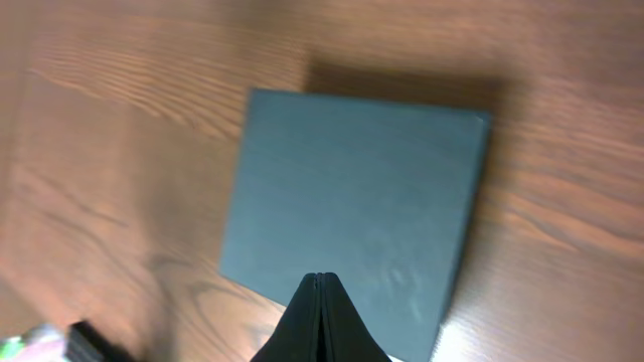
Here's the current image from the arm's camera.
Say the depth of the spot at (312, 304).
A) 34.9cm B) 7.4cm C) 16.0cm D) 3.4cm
B)
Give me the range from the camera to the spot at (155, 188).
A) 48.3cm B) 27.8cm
A)
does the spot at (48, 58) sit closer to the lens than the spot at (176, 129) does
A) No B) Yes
A)
